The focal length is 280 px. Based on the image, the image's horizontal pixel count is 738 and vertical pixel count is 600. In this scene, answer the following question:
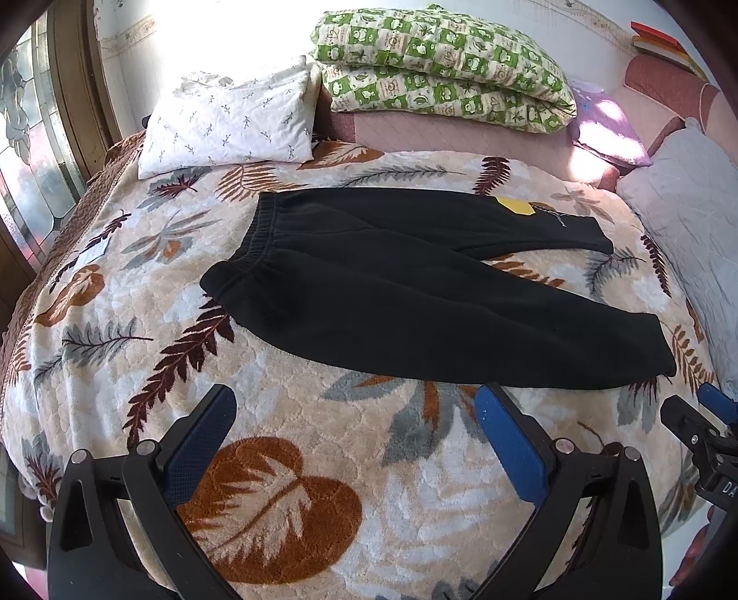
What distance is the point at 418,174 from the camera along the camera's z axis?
0.45 metres

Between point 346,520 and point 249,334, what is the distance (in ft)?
0.56

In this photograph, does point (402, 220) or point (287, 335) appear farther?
point (402, 220)

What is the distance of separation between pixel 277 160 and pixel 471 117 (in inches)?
14.78

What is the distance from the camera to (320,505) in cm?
15.0

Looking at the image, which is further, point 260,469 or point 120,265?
point 120,265

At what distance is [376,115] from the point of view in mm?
486

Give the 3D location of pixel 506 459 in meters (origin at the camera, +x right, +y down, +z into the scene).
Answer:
(0.053, 0.054, 0.077)

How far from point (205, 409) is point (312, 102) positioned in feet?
1.96

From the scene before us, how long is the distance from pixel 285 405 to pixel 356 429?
0.06 metres

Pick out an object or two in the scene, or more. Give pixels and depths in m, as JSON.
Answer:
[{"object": "folded green checked quilt", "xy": [443, 69], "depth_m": 0.338}, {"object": "black pants", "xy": [415, 296], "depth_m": 0.238}, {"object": "white pillow", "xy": [226, 125], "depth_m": 0.413}, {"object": "leaf-patterned blanket", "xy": [286, 443], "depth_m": 0.179}]

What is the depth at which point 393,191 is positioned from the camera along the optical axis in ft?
1.26

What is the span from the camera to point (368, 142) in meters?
0.53

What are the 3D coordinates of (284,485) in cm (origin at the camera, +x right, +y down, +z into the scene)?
(-4.7, 12.2, 15.8)

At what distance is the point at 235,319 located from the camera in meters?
0.23

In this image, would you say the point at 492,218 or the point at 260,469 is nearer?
the point at 260,469

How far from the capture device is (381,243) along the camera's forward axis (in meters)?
0.29

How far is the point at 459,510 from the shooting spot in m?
0.14
